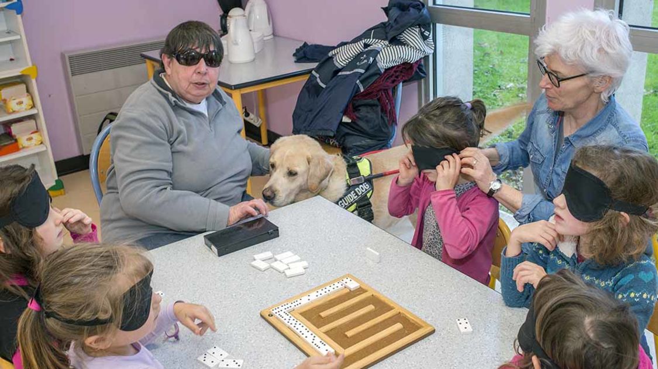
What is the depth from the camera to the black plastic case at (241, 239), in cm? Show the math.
Opposite edges: (207, 246), (275, 224)
True span across the view ~ 20.6 cm
Span in the image = sqrt((275 - 207)**2 + (246 - 224)**2) = 71 px
Focal length ~ 630 px
Distance from the camera = focal length * true span / span in the image = 630 * 20.6 / 71 = 182.8 cm
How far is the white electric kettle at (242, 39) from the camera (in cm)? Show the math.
Opposite edges: (238, 7), (241, 63)
True span across the view ~ 35.0 cm
Span in the image = sqrt((241 - 238)**2 + (63 - 7)**2) = 56 px
Distance from the camera = focal length * true span / span in the image = 630 * 35.0 / 56 = 393.8 cm
